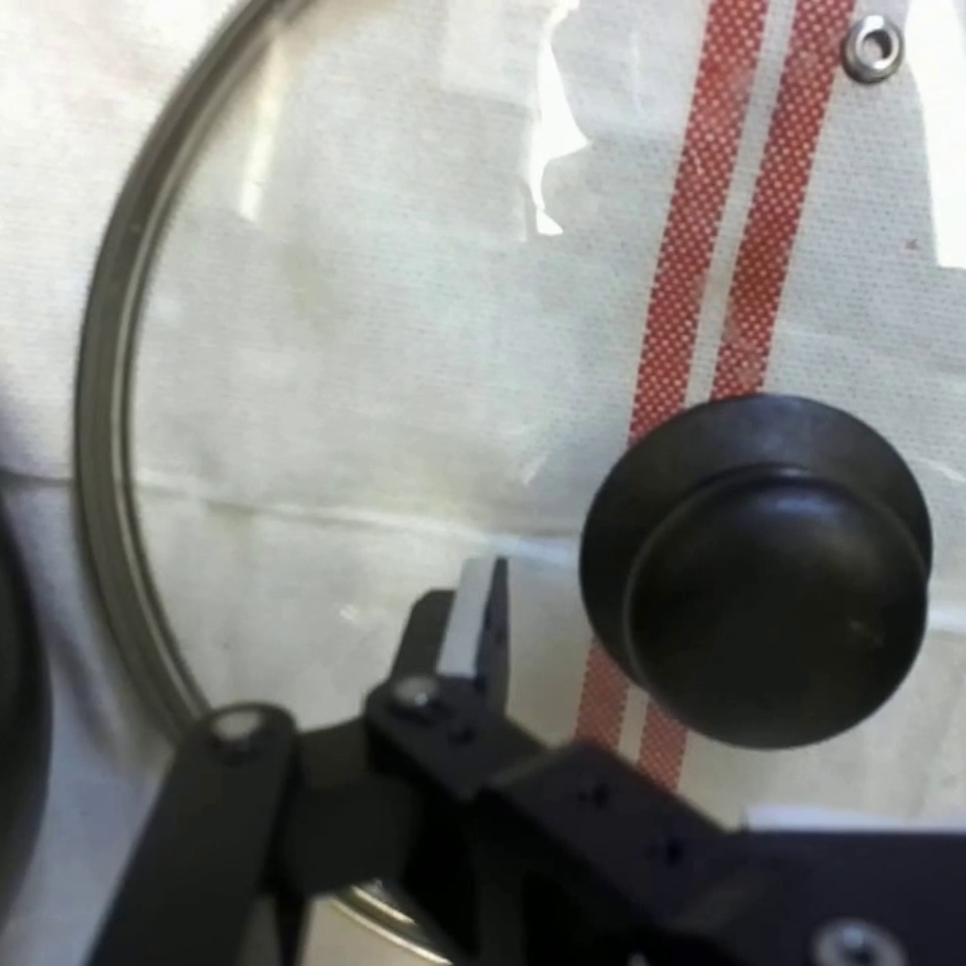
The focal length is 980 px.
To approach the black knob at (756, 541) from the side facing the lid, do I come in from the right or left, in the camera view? left
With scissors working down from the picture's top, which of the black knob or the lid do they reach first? the lid
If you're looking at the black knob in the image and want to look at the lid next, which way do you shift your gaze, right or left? left
